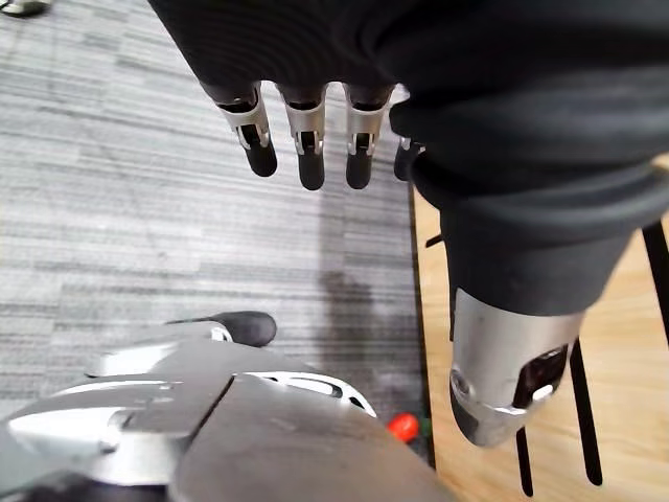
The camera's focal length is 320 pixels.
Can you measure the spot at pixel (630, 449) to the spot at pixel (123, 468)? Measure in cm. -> 29 cm
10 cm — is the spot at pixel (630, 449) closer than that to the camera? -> no
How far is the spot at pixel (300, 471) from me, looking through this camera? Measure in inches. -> 4 in
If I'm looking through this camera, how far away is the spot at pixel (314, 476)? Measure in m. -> 0.09 m
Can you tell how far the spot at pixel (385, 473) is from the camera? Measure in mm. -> 104 mm
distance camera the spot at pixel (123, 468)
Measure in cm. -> 10 cm
